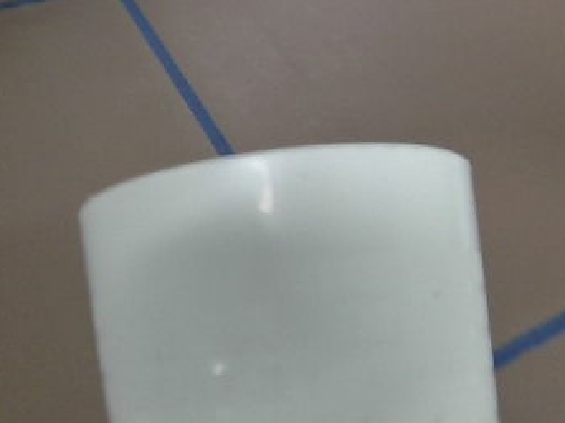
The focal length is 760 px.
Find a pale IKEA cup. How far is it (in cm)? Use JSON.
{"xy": [288, 298], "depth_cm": 11.7}
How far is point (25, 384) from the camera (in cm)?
36.9
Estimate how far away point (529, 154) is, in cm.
50.1
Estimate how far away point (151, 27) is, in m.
0.552
